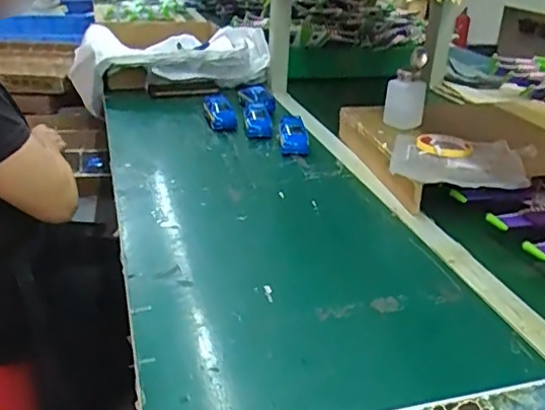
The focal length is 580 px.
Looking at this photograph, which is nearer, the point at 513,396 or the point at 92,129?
the point at 513,396

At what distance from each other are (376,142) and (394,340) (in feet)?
1.358

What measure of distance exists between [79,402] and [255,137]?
0.607 m

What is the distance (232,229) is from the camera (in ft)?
2.643

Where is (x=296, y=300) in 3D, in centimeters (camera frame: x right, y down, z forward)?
(2.7, 10.9, 66.3)

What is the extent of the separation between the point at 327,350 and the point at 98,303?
56.9cm

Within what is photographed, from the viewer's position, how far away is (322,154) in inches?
40.68

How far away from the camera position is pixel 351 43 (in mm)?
1515

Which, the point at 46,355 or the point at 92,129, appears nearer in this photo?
the point at 46,355

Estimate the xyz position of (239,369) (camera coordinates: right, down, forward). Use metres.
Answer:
(-0.033, 0.163, 0.575)

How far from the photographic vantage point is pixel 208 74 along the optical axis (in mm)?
1386

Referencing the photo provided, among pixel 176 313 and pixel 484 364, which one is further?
pixel 176 313

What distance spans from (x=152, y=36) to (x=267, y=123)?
1.059 meters

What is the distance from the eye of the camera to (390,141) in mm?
938

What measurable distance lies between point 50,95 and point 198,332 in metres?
1.251

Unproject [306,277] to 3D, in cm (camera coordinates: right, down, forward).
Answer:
(4.1, 8.7, 69.9)

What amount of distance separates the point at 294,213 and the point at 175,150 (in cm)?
36.2

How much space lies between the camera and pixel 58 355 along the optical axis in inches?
41.53

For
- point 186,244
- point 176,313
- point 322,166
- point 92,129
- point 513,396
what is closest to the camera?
point 513,396

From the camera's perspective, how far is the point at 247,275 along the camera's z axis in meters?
0.706

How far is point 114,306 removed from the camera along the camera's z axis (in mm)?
1045

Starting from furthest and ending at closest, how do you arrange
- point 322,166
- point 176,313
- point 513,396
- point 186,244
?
point 322,166, point 186,244, point 176,313, point 513,396

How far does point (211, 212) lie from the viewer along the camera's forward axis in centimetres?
85.6
